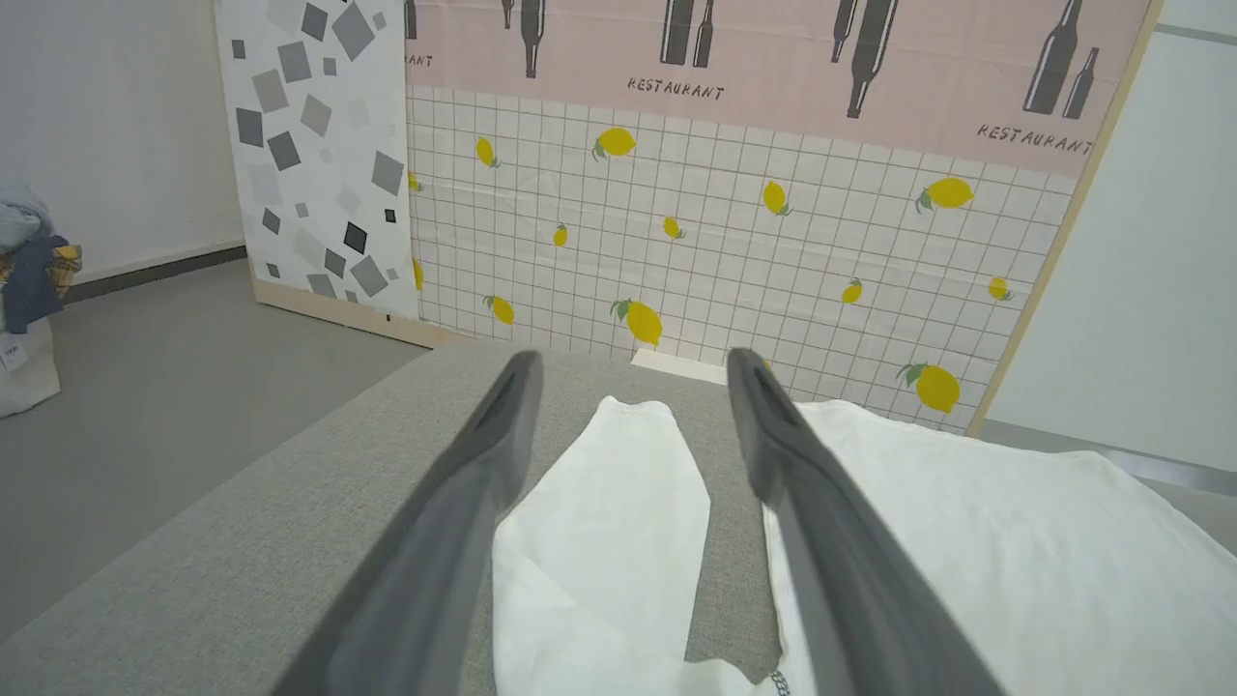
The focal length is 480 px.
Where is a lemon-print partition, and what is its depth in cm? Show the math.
Location: (734, 243)
Endpoints: (410, 199), (1024, 307)
Size in the image = sqrt((1024 - 410)^2 + (307 - 199)^2) = 623 px
True size: about 126.9 cm
Distance from the camera = focal length * true size / size in the image = 480 * 126.9 / 623 = 97.8 cm
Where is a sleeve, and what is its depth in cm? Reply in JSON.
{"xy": [599, 523], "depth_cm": 30.0}
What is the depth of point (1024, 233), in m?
0.788
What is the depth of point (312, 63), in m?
1.037
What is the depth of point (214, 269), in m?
1.630
